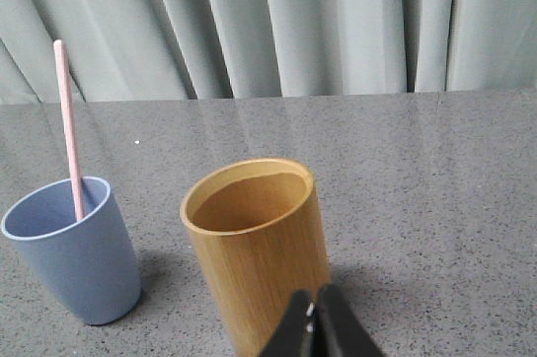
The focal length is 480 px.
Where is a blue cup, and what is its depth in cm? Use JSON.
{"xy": [84, 259], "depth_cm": 35.1}
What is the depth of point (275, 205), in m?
0.340
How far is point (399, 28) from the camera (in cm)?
64.6
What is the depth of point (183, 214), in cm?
28.7
